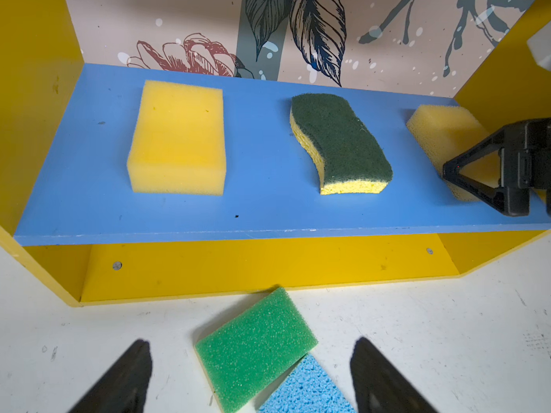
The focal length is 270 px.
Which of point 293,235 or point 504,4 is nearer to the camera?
point 293,235

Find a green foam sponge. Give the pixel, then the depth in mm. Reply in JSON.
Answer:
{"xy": [241, 372], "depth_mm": 262}

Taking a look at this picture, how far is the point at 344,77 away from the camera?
55.8 cm

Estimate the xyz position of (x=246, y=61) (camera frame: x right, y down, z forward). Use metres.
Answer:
(-0.056, -0.250, 0.479)

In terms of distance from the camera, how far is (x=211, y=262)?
322 mm

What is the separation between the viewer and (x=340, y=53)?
1.695 ft

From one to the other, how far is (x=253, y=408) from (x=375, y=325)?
172 mm

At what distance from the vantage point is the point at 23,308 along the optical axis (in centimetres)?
25.4

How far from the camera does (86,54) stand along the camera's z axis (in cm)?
40.0

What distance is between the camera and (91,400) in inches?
2.51

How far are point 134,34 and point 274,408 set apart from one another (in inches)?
20.18

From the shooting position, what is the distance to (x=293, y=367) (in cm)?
28.8

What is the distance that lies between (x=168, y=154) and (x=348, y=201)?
16.0cm

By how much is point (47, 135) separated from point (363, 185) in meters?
0.270

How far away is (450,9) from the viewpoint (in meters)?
0.501

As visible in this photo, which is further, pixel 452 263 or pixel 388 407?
pixel 452 263

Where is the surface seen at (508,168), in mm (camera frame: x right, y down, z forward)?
(175, -27, 220)
